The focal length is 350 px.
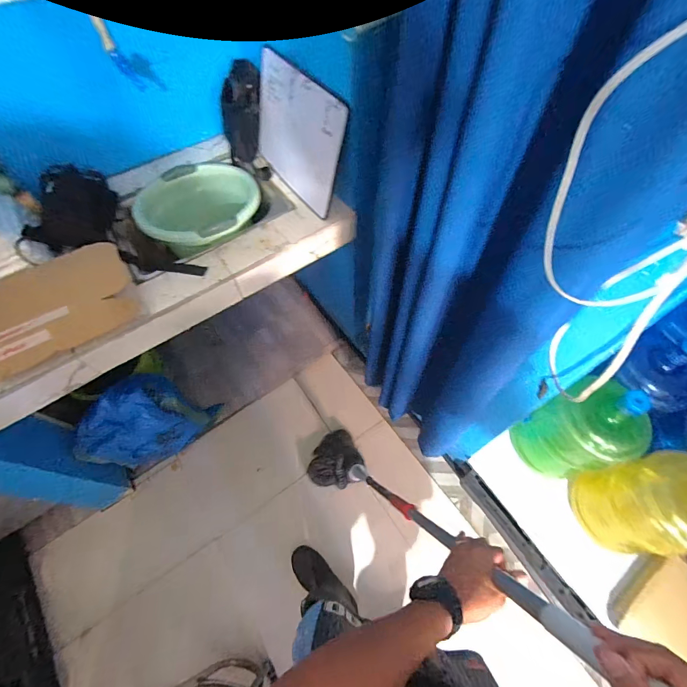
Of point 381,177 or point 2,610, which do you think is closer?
point 381,177

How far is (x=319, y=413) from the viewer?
1590mm

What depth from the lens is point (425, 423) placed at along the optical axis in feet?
4.440

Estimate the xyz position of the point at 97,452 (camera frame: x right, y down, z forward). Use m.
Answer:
(-0.813, 0.359, 1.169)

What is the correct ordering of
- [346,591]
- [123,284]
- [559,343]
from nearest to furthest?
[559,343] → [123,284] → [346,591]

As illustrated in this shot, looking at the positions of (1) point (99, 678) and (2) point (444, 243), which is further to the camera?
(1) point (99, 678)

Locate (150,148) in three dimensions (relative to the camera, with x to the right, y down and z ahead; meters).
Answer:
(-0.648, -0.653, 1.184)

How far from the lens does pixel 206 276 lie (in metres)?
0.921

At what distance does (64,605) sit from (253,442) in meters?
0.795

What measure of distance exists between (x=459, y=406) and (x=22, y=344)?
1.052 metres

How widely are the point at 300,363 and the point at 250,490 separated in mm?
592

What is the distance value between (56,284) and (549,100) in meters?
1.044

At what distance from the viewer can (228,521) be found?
4.622 ft

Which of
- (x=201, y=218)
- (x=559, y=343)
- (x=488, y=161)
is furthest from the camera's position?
(x=201, y=218)

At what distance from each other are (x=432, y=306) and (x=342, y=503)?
0.954 metres

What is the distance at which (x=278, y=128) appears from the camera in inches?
40.02

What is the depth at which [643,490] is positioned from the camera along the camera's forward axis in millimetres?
927

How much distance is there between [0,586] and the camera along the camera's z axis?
118.4 cm

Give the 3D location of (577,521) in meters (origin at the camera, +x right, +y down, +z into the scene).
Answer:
(0.785, 0.598, 1.186)

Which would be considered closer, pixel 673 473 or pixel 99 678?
pixel 673 473

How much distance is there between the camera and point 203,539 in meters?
1.376

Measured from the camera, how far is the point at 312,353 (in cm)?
171.1

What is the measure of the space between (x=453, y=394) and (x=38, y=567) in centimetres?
159.7
